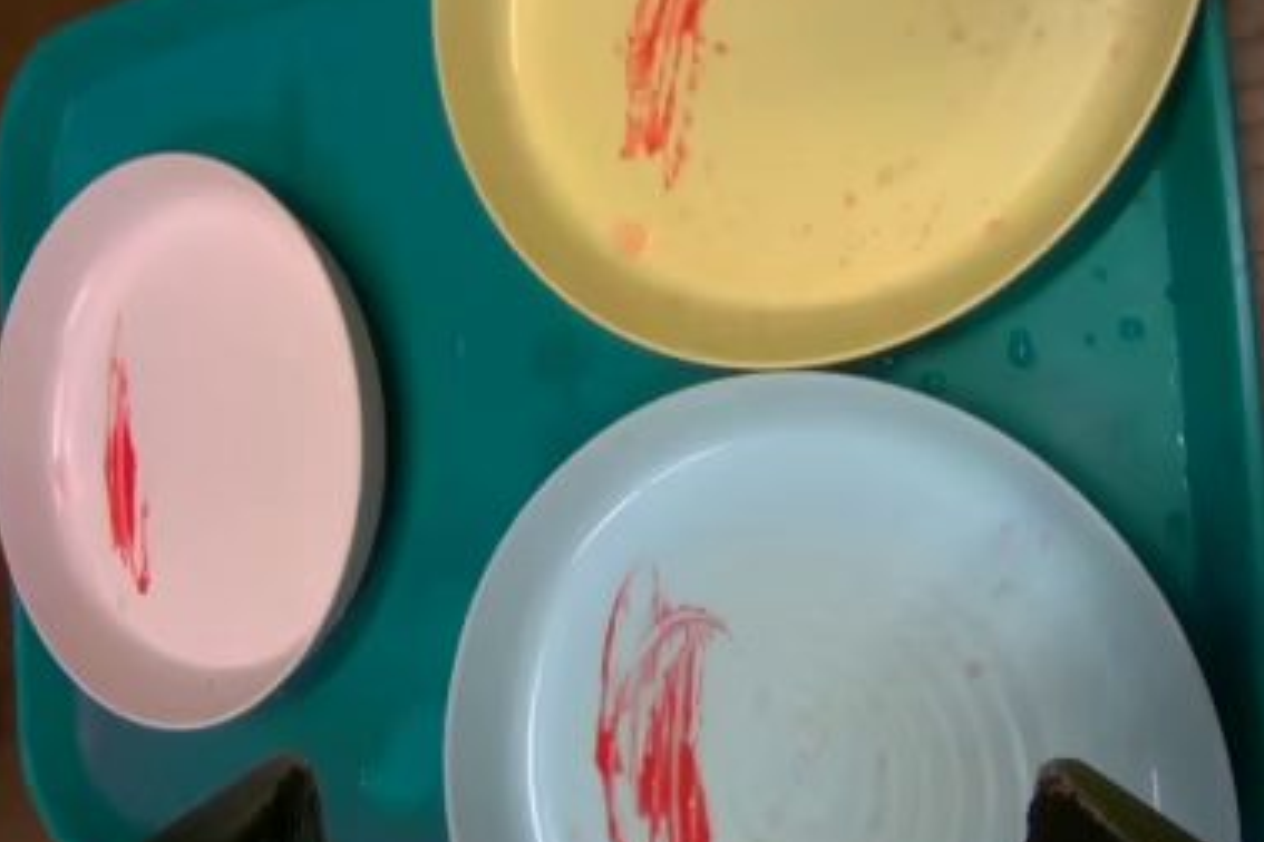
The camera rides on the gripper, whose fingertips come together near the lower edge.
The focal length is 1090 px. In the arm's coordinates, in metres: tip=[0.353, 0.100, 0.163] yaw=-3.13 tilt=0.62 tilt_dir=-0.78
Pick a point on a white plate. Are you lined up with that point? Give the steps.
White plate: at (897, 606)
Going straight down, the gripper lands at: (998, 585)
Offset right in the picture: about -0.022 m
Offset up in the picture: about -0.007 m
Picture right, in the arm's axes = (cos(yaw), sin(yaw)) = (cos(-3.13), sin(-3.13)) = (-1.000, -0.012)
Picture up, in the arm's axes = (-sin(yaw), cos(yaw)) = (0.012, -1.000)
Move = offset right * picture right + offset up * picture up = -0.022 * (-1.000, -0.012) + (-0.007) * (0.012, -1.000) = (0.022, 0.007) m
Goal = tip + move = (0.353, 0.100) + (0.022, 0.007) = (0.375, 0.107) m
Distance to move = sqrt(0.022^2 + 0.007^2) = 0.023 m
Lined up (within 0.02 m)? 0.023 >= 0.02, so no
